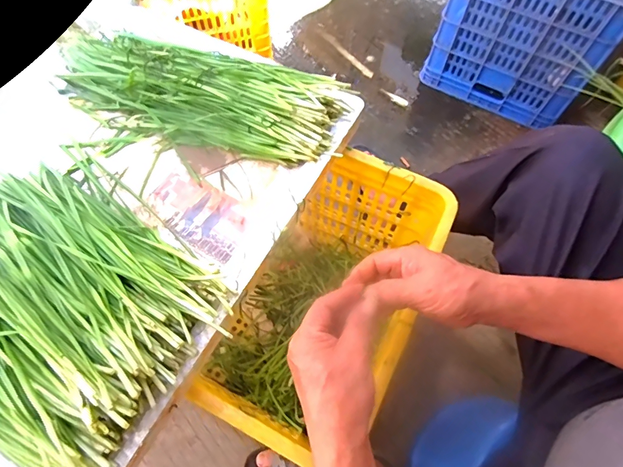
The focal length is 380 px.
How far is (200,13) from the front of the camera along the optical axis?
915 mm

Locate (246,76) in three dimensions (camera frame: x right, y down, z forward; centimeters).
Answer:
(-9.0, -21.7, 53.0)

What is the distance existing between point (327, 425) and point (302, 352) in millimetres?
60

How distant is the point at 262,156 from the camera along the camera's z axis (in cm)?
53.1

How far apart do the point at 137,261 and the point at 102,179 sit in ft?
0.623

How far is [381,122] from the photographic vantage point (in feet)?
3.486

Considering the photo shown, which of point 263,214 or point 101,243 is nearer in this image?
point 101,243

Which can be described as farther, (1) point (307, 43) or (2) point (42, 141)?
(1) point (307, 43)

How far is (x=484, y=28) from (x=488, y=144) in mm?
284

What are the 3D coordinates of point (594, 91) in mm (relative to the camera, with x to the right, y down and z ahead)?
(550, -275, 745)

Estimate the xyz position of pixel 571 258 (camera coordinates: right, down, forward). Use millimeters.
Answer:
(312, 31, 459)

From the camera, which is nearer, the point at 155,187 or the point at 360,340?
the point at 360,340

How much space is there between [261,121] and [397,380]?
1.850ft

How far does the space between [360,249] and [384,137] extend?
0.371 m

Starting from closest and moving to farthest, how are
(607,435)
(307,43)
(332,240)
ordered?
1. (607,435)
2. (332,240)
3. (307,43)

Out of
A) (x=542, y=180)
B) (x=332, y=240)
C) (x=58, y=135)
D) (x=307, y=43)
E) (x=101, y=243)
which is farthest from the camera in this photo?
(x=307, y=43)

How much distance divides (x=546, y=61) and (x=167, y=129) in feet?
2.943

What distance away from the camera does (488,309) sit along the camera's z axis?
362 mm

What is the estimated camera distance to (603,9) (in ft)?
2.558

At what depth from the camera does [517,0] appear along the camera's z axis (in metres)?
0.847

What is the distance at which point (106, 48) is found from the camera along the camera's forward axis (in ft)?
1.932

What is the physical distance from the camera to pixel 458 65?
1.042 meters

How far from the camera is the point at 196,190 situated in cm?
52.5
